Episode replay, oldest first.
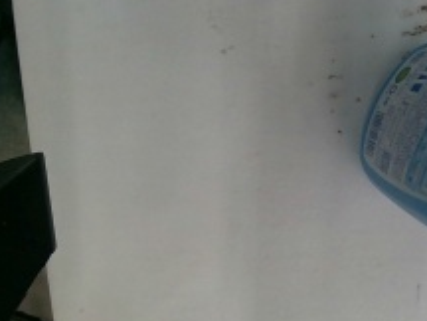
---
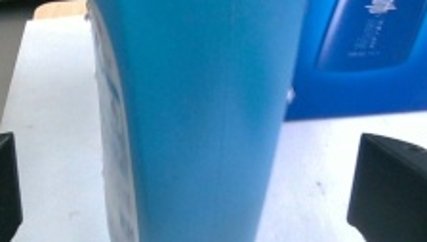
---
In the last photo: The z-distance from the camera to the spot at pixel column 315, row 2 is 26.7 cm.
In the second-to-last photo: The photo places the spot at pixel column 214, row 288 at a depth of 27.7 cm.
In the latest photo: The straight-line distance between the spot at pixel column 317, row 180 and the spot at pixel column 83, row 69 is 22.1 cm.
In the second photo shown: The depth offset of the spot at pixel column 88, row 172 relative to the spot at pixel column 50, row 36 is -13.5 cm.
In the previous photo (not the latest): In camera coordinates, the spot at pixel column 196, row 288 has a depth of 27.7 cm.
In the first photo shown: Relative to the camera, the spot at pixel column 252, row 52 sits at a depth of 24.5 cm.
